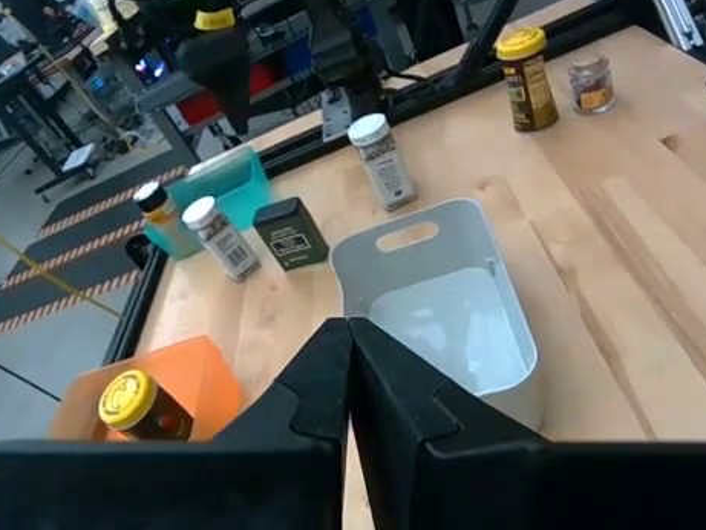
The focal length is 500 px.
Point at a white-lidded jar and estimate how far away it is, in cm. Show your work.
Pixel: (368, 132)
Edge pixels: (361, 117), (405, 203)
Size in pixels = sqrt((405 - 361)^2 + (203 - 117)^2) = 97 px
True size ≈ 11.2 cm
Depth = focal length * true size / size in pixels = 500 * 11.2 / 97 = 57.7 cm
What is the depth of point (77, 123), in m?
4.662
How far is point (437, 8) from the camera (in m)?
1.202
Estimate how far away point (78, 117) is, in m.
4.667
